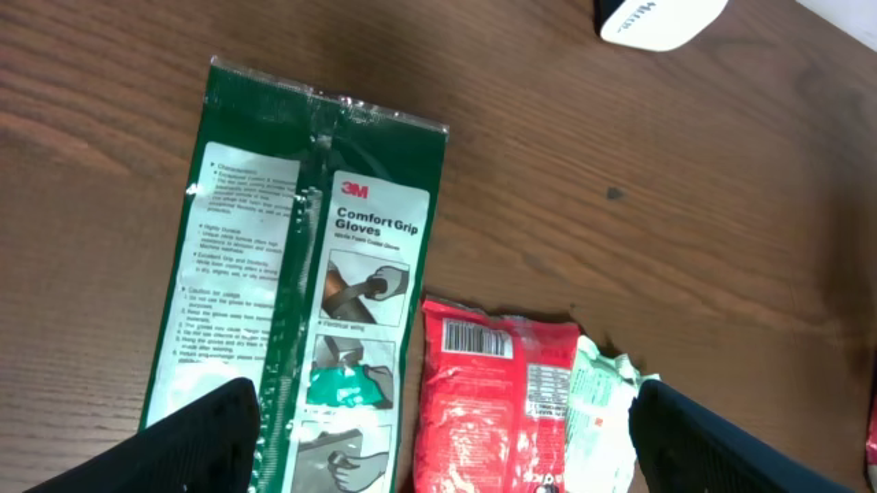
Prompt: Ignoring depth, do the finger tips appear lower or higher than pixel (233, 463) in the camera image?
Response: Higher.

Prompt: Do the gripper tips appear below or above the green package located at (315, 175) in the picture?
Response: Below.

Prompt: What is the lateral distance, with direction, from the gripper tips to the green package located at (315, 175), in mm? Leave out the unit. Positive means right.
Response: -72

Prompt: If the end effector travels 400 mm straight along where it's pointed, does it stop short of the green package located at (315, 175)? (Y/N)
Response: N.

